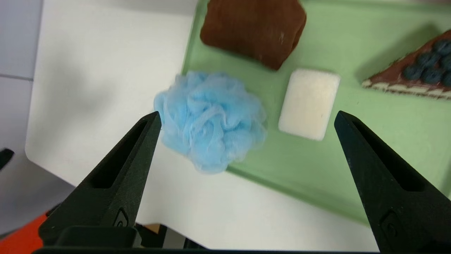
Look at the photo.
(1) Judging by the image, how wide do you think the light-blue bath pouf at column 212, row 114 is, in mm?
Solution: 116
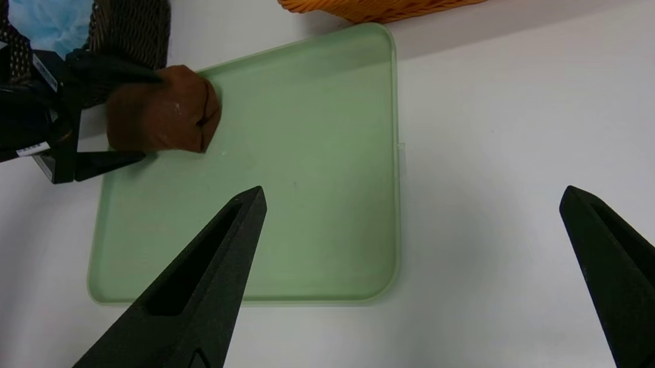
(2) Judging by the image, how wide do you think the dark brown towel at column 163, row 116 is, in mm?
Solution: 85
